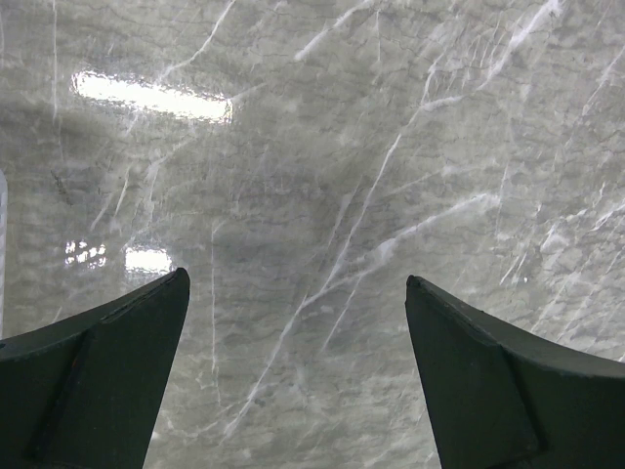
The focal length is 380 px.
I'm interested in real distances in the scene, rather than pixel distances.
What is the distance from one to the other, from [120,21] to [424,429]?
0.338 metres

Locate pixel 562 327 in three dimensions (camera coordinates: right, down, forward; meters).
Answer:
(0.206, 0.074, 0.309)

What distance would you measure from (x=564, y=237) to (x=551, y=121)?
0.089 meters

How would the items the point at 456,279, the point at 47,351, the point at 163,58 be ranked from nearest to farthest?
the point at 47,351 < the point at 163,58 < the point at 456,279

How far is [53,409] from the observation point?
0.073 m

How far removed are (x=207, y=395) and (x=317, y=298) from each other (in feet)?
0.317

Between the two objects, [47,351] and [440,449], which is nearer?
[47,351]

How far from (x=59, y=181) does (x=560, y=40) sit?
32.1cm

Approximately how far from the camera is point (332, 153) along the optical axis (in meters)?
0.233

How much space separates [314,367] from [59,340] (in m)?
0.204

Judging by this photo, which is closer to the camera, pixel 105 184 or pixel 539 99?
pixel 105 184

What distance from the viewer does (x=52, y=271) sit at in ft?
0.694

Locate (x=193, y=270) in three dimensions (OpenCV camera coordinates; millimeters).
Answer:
(-71, 20, 230)

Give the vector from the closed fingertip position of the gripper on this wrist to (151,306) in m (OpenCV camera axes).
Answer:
(-0.043, 0.003, -0.033)

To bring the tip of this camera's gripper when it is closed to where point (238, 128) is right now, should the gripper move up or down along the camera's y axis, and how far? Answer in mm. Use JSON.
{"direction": "up", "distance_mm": 79}

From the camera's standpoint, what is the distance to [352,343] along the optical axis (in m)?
0.266

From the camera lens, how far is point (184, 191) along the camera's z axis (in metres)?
0.218

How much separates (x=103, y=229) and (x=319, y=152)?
0.432 ft

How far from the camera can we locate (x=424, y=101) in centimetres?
23.9

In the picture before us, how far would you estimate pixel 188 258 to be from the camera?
22.7cm

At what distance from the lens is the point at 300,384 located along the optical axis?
0.264 m

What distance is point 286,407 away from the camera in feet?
0.873

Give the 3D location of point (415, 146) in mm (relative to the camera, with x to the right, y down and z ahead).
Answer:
(67, -58, 244)

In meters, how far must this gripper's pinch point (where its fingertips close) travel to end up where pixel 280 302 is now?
0.102

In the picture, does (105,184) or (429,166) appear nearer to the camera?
(105,184)

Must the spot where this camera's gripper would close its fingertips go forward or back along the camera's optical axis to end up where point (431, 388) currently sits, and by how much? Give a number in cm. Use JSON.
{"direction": "back", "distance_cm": 3.1}

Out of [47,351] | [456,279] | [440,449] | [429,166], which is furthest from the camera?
[456,279]
